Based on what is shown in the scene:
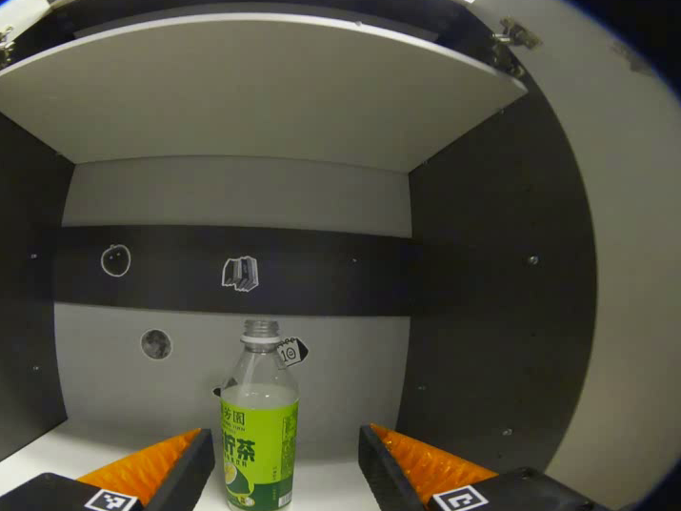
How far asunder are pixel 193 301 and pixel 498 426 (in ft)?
1.17

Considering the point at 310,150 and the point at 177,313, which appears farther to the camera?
the point at 310,150

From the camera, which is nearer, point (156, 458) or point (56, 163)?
point (156, 458)

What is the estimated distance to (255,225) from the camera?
35.8 cm

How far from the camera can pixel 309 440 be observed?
33.9 centimetres

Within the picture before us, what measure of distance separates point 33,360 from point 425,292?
0.51 metres

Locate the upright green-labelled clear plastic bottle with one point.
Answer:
(258, 426)

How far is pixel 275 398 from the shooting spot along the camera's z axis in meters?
0.19

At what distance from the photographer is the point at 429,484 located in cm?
8.2

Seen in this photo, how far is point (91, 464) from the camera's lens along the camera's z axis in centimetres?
17.8

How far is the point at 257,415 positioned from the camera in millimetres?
183

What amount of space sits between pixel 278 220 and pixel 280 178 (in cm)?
6.4

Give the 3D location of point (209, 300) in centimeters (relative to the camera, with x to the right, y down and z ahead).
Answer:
(-15.4, 5.9, 32.9)

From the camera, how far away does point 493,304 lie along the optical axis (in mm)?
250

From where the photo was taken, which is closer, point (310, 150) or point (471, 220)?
point (471, 220)

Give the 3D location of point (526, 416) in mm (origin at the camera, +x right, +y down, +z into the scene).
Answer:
(154, 131, 174)

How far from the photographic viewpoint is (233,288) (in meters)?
0.34

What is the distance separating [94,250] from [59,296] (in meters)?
0.09
